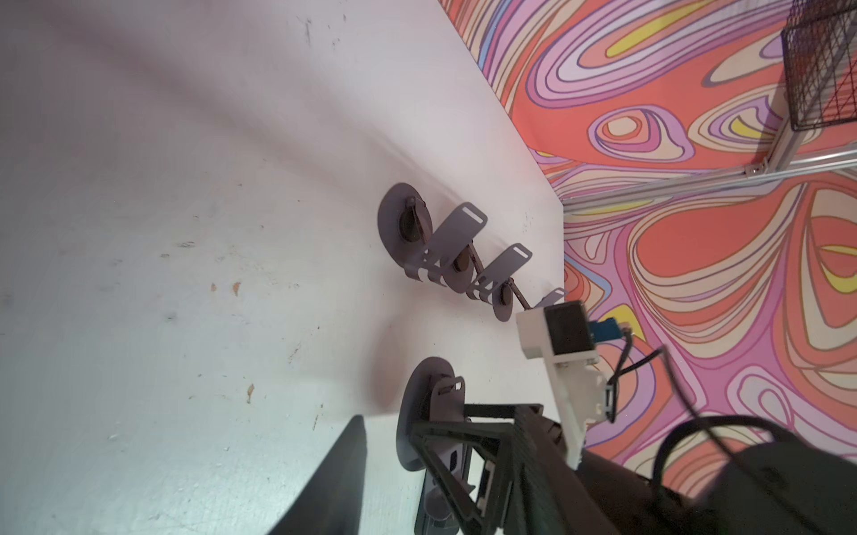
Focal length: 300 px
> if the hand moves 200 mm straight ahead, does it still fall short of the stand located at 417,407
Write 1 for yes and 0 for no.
0
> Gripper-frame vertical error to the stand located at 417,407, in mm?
The gripper's vertical error to the stand located at 417,407, expressed in its own frame, is 113 mm down.
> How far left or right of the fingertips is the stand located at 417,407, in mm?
For the fingers to line up with the stand located at 417,407, the hand should shift 10 mm to the left.
